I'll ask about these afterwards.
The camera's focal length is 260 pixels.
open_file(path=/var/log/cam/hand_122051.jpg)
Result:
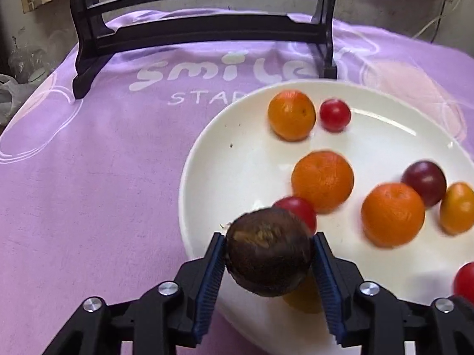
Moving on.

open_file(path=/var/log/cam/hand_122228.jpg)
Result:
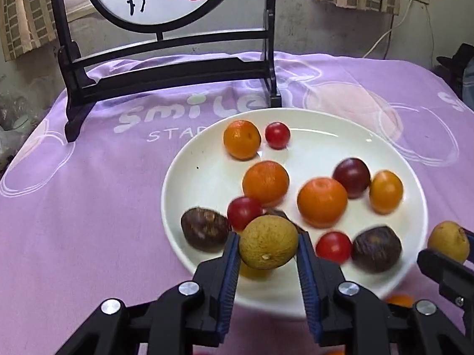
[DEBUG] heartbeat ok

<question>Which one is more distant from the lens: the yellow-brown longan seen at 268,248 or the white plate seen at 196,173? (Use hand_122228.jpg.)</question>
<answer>the white plate</answer>
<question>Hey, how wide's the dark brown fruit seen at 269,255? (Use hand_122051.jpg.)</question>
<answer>38mm</answer>
